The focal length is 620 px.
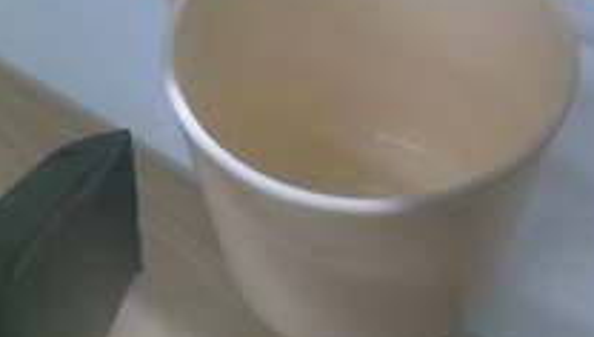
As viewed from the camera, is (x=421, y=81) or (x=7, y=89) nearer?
(x=421, y=81)

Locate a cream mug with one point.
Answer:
(366, 132)

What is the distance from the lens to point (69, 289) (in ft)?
0.257

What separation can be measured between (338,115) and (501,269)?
0.223 ft

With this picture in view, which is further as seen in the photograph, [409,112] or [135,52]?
[135,52]

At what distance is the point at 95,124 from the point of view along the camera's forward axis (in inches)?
9.85

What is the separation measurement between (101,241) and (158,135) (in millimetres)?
143

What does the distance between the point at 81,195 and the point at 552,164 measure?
16.9 cm

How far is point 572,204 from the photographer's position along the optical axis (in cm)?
19.7

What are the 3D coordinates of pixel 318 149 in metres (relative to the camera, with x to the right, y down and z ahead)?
(0.007, -0.006, 0.198)

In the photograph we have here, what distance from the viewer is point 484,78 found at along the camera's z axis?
6.34 inches

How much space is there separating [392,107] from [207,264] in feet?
0.270

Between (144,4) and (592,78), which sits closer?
(592,78)

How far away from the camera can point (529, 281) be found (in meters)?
0.185

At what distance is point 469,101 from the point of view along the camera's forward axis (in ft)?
0.558

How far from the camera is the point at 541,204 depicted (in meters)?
0.198

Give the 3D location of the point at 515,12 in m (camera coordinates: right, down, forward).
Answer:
(0.051, -0.036, 0.140)

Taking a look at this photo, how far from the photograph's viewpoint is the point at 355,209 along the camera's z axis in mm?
106
